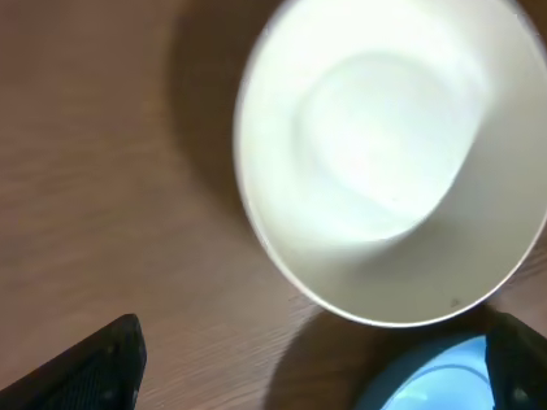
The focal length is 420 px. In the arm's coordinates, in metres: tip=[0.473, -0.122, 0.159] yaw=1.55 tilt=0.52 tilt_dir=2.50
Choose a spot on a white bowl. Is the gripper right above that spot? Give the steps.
White bowl: at (400, 125)
Where the gripper would land: (219, 239)
Offset right in the image ≈ 0.119 m
Offset up in the image ≈ 0.072 m
Image right, in the arm's axes = (cos(yaw), sin(yaw)) = (cos(1.55), sin(1.55)) = (0.021, 1.000)
Image up, in the arm's axes = (-sin(yaw), cos(yaw)) = (-1.000, 0.021)
Move = offset right × image right + offset up × image up = 0.119 × (0.021, 1.000) + 0.072 × (-1.000, 0.021) = (-0.070, 0.121) m
New position = tip + move = (0.473, -0.122) + (-0.070, 0.121) = (0.403, -0.001) m
Length of the move = √((-0.070)² + 0.121²) = 0.140 m
Lined up (within 0.02 m)? 0.140 ≥ 0.02, so no
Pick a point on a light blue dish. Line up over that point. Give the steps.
Light blue dish: at (432, 385)
Where the gripper would land: (219, 239)
Offset right in the image ≈ 0.149 m
Offset up in the image ≈ -0.110 m
Image right, in the arm's axes = (cos(yaw), sin(yaw)) = (cos(1.55), sin(1.55)) = (0.021, 1.000)
Image up, in the arm's axes = (-sin(yaw), cos(yaw)) = (-1.000, 0.021)
Move = offset right × image right + offset up × image up = 0.149 × (0.021, 1.000) + (-0.110) × (-1.000, 0.021) = (0.113, 0.147) m
New position = tip + move = (0.473, -0.122) + (0.113, 0.147) = (0.586, 0.025) m
Length of the move = √(0.113² + 0.147²) = 0.185 m
Lined up before moving (within 0.02 m)? 0.185 ≥ 0.02, so no
